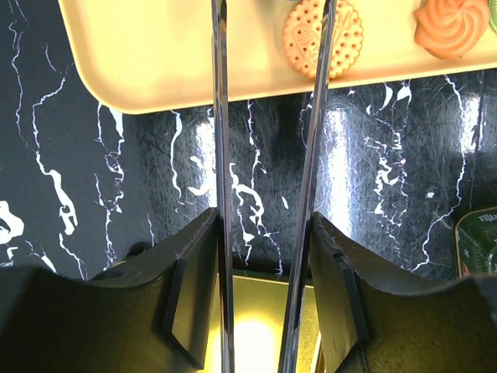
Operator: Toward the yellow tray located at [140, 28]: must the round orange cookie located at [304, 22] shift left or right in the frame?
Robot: Left
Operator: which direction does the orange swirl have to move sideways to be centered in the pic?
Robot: Left
